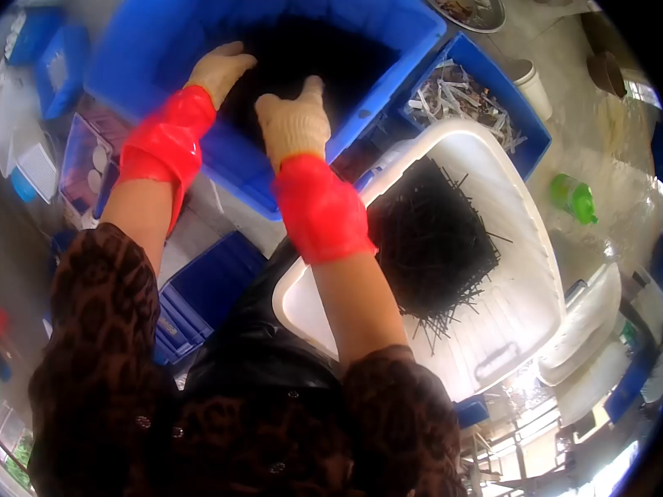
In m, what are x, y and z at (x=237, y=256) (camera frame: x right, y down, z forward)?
(-0.372, 0.029, 0.966)

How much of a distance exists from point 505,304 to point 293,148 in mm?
847

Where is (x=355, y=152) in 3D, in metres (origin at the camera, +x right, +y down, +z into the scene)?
(0.100, -0.370, 0.937)

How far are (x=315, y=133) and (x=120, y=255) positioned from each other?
0.773 ft

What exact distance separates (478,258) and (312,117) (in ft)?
2.640

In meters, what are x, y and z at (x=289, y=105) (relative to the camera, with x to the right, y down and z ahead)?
(-0.044, -0.165, 0.258)

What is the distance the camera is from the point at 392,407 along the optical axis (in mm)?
178

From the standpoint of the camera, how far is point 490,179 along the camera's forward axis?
452mm

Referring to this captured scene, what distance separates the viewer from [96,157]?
0.878 m

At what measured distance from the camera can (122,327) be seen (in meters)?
0.143

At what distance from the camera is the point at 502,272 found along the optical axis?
2.559 feet

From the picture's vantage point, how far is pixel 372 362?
21.8 cm

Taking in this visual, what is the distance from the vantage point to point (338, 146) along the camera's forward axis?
31.7 cm

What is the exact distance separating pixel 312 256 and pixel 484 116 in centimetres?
93.6

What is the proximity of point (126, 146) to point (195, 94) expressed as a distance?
0.115 meters

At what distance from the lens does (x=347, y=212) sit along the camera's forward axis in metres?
0.253

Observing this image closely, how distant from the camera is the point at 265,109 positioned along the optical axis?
0.840 ft
